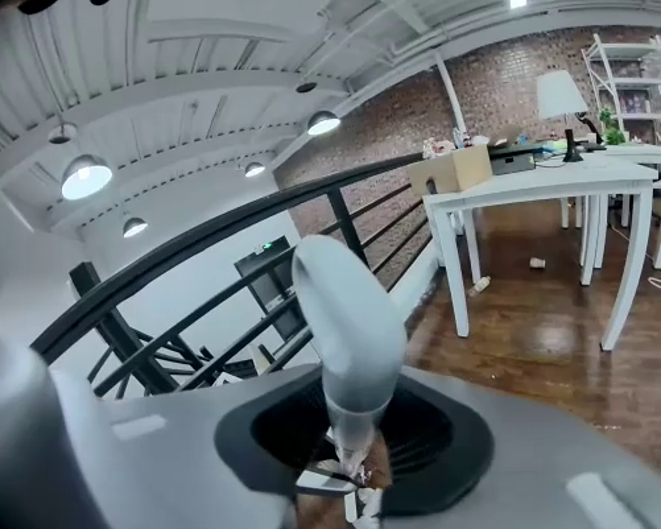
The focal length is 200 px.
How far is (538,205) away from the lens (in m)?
1.676

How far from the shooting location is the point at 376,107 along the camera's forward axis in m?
3.142

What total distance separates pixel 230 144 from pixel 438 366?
4.971 meters

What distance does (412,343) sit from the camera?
1.046 metres

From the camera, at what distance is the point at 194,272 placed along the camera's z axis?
4.773 m

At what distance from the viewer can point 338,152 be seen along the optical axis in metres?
4.277

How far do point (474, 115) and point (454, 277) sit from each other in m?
3.183

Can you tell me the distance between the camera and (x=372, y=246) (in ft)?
16.553

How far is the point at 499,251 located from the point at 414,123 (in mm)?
2805

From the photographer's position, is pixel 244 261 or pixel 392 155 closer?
pixel 392 155

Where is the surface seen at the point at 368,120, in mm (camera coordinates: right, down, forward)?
(682, -2856, 3395)

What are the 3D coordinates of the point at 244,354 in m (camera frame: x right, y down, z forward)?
(-2.286, 2.324, 4.870)

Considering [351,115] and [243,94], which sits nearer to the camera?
[243,94]

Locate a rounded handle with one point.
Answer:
[343, 329]

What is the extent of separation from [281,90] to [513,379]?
3.946 meters

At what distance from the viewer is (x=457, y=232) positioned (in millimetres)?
1984

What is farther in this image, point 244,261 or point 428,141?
point 244,261

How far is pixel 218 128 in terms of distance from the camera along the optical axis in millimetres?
3274
